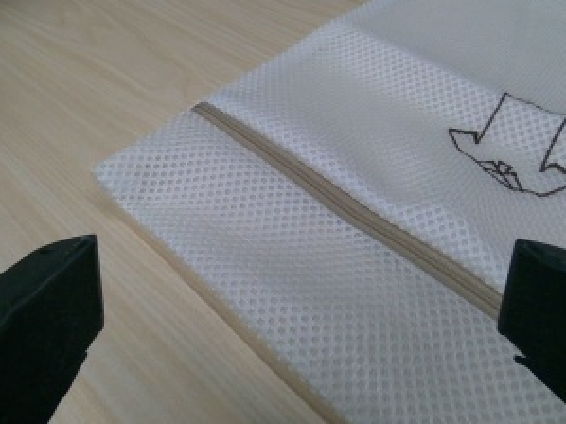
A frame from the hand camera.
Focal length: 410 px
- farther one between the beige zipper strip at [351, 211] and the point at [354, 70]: the point at [354, 70]
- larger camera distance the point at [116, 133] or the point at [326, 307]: the point at [116, 133]
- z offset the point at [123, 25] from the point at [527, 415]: 15.5cm
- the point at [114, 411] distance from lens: 13.4cm
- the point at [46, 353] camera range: 6.6cm
